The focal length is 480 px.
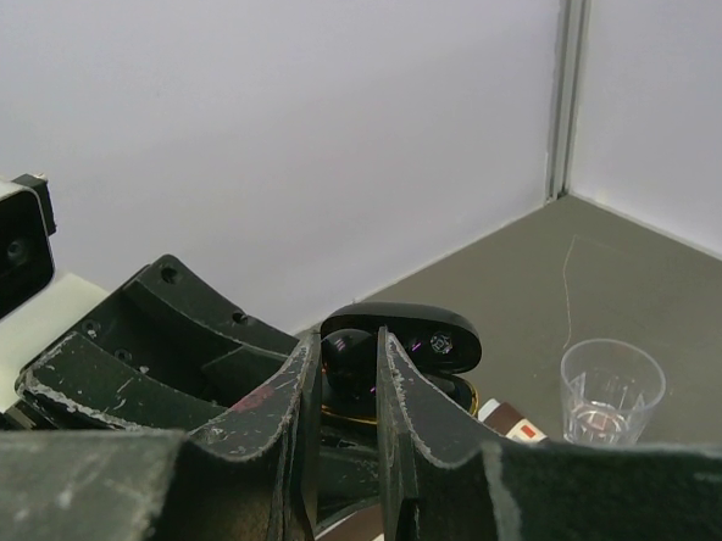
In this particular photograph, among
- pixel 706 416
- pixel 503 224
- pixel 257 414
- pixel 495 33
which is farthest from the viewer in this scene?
pixel 503 224

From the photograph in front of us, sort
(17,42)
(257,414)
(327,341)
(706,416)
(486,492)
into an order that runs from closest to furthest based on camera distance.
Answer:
1. (486,492)
2. (257,414)
3. (327,341)
4. (17,42)
5. (706,416)

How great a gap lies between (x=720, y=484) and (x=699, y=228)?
796 mm

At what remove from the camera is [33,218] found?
0.16 metres

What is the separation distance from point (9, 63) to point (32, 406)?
0.41m

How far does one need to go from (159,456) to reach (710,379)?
0.61 metres

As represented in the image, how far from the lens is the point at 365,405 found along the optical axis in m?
0.15

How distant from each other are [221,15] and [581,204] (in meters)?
0.62

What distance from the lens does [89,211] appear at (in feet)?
1.65

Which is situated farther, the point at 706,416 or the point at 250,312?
the point at 250,312

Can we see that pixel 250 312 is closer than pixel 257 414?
No

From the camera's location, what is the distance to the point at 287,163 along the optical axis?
0.59 meters

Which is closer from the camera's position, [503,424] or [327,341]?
[327,341]

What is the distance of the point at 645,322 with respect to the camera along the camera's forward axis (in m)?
0.57

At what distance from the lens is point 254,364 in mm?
178

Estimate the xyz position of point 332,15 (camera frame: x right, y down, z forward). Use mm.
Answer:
(-32, -286, 537)

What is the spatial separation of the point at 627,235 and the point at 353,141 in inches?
17.12

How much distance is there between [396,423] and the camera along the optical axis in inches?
3.23

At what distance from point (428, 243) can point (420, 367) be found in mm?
637

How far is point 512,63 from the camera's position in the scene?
2.286 feet

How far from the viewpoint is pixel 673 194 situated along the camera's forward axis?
692mm

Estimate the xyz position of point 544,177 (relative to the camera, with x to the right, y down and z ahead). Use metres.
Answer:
(0.327, -0.166, 0.850)

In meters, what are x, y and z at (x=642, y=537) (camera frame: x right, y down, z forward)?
(0.018, 0.017, 0.030)
